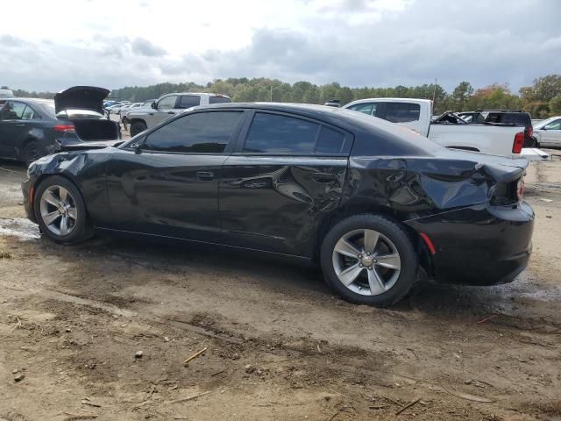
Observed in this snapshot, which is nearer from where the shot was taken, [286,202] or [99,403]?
[99,403]

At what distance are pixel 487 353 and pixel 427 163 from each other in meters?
1.40

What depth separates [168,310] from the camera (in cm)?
372

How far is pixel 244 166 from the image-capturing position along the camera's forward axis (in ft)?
13.8

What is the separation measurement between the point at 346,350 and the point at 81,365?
64.9 inches

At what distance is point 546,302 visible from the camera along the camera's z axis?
413 centimetres

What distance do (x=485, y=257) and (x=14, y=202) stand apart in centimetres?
667

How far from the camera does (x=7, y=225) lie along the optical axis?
600 cm

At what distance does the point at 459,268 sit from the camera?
12.1 feet

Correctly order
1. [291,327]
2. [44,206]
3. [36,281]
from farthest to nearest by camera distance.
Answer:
[44,206] > [36,281] > [291,327]

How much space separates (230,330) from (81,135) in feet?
25.4

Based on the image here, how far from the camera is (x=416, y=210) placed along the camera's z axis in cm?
369

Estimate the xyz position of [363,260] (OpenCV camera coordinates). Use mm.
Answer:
(654, 391, 3877)

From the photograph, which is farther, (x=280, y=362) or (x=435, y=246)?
(x=435, y=246)

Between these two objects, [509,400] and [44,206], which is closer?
[509,400]

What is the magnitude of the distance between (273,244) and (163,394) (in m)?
1.75

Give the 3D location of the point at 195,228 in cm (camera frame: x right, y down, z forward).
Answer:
(-77, 16, 445)

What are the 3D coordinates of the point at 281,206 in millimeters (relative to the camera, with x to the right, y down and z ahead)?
(11, -33, 4074)

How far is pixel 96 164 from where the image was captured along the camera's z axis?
4852mm

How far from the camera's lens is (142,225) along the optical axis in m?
4.71

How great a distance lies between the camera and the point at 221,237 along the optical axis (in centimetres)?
437

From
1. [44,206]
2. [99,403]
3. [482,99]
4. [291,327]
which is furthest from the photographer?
[482,99]

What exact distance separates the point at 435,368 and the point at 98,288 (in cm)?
273
